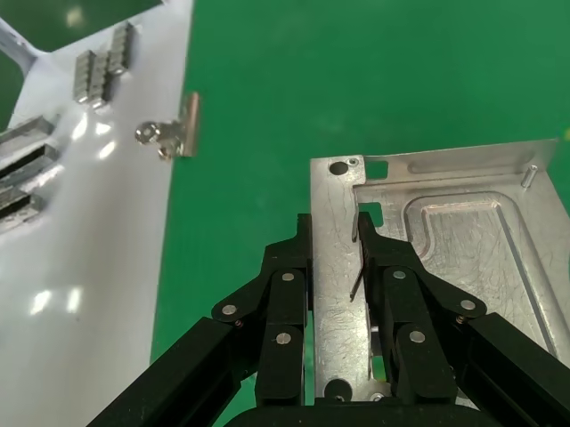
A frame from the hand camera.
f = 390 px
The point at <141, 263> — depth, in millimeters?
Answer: 418
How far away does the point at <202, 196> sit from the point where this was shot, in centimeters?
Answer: 31.8
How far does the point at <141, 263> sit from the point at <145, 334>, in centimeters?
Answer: 7.7
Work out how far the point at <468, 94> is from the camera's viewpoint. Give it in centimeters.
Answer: 28.5
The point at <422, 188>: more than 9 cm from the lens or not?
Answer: yes
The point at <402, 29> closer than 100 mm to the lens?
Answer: no
